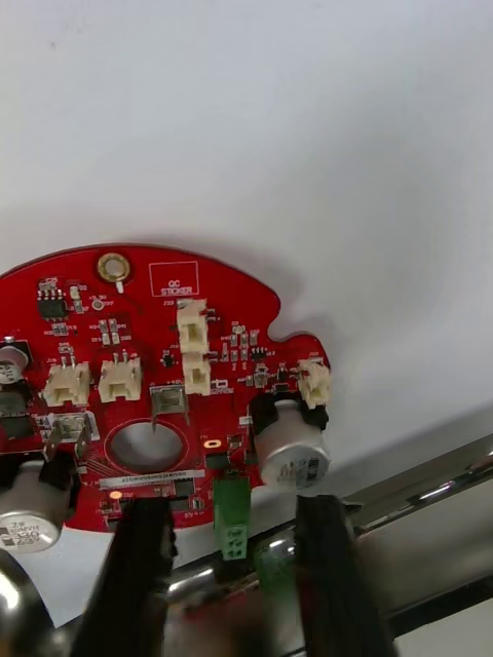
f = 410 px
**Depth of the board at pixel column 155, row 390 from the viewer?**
~96 mm

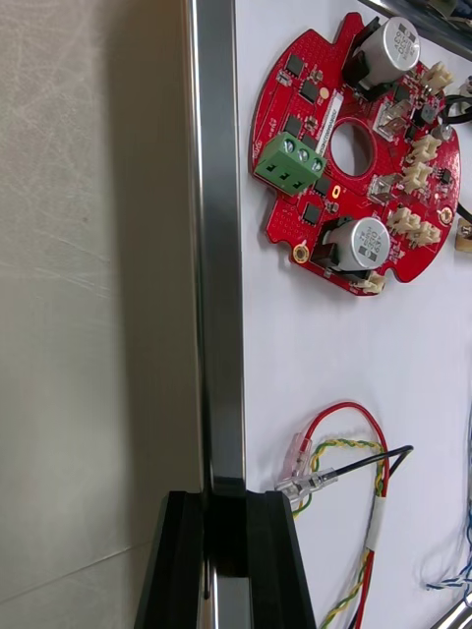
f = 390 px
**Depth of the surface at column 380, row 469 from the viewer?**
~201 mm

